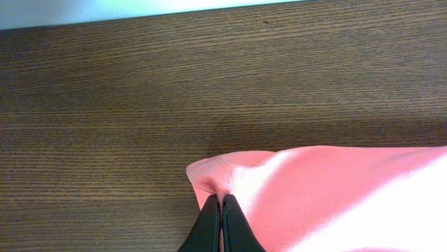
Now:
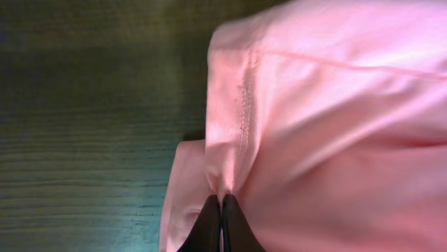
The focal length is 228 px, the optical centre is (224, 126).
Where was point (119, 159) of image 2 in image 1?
out of view
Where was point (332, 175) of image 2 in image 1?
out of view
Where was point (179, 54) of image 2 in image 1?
[181, 207]
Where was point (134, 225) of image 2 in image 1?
out of view
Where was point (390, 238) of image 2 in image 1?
out of view
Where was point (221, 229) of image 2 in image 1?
on the gripper
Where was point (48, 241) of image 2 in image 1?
out of view
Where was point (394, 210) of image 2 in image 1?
out of view
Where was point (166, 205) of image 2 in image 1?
out of view
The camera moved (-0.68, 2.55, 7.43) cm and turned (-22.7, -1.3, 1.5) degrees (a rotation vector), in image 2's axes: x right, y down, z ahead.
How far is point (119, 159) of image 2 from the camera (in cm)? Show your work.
Match in image 1: out of view, so can't triangulate
Estimated depth ≈ 12.6 cm
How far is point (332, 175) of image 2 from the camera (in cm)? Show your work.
Match in image 1: out of view, so can't triangulate
Estimated depth ≈ 11.5 cm
